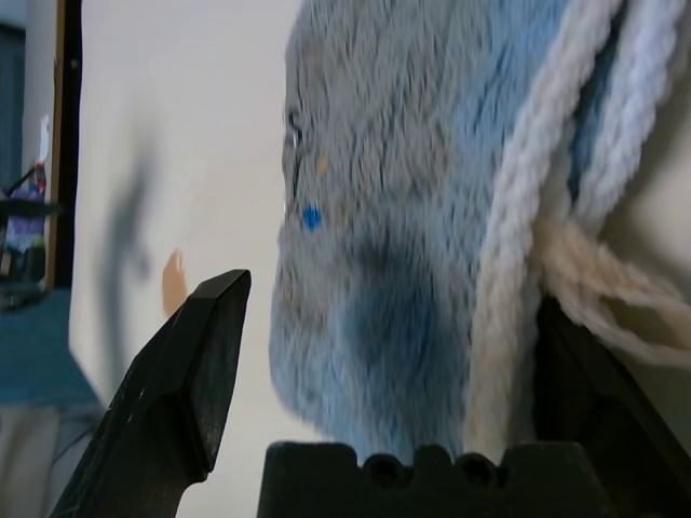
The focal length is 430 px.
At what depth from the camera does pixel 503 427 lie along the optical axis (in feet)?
0.31

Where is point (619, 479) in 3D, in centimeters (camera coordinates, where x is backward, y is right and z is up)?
(-7.4, 4.9, -3.9)

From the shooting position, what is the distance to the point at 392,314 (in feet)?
0.40

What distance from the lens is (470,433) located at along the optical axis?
10.2 cm

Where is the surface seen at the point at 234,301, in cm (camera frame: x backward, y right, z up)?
(-10.8, -2.7, -1.1)

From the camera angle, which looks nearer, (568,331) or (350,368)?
(568,331)

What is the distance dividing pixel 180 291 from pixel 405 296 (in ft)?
0.80

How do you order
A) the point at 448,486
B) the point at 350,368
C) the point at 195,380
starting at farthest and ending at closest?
1. the point at 350,368
2. the point at 195,380
3. the point at 448,486

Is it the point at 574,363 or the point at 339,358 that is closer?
the point at 574,363

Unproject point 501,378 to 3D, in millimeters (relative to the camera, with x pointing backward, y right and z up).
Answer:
(-95, 36, -27)

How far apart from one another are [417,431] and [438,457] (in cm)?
5.7

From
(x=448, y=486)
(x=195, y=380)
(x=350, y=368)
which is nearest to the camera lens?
(x=448, y=486)

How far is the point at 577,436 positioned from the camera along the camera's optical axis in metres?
0.08

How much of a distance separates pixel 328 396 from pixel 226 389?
0.05 m

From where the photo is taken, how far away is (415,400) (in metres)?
0.12

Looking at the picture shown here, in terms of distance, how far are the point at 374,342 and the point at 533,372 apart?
0.04 metres

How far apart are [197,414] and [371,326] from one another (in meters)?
0.06

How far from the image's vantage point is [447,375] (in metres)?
0.11

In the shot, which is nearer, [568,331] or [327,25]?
[568,331]

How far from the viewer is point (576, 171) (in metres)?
0.09

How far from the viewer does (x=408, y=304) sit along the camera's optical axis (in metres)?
0.12

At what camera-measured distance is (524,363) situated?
9.5cm
